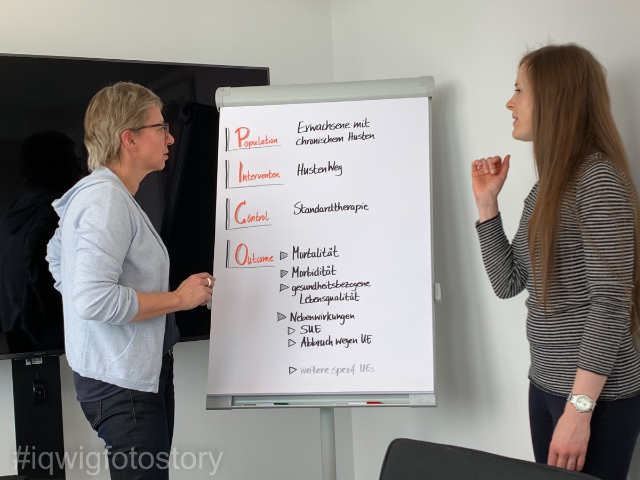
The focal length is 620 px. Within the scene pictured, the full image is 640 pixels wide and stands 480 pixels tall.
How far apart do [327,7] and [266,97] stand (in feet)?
3.35

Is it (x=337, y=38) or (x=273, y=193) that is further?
(x=337, y=38)

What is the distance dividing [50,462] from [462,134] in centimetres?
187

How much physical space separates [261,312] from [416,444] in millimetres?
866

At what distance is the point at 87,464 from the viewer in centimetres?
242

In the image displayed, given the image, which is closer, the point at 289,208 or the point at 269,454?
the point at 289,208

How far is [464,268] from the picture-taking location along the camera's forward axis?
7.59ft

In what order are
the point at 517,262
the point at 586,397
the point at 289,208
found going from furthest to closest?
the point at 289,208 → the point at 517,262 → the point at 586,397

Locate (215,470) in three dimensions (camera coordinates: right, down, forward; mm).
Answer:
(-455, 999, 2689)

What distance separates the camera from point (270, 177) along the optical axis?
2096mm

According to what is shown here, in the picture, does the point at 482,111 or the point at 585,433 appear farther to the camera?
the point at 482,111

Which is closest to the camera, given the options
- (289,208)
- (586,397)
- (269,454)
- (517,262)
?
(586,397)

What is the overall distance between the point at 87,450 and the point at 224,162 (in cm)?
127

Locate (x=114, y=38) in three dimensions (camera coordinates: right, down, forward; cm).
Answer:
(-82, -81, 247)

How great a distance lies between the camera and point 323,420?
214 centimetres

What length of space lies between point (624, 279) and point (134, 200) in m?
1.18

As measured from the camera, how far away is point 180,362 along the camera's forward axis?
8.57 ft

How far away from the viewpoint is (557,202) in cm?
141

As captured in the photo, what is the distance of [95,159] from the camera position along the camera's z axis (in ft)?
5.45

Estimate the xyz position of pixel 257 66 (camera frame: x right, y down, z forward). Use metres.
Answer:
(-0.28, -0.78, 2.78)

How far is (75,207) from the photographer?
1540 mm

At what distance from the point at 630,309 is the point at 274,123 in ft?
4.13

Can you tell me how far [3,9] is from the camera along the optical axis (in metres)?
2.28
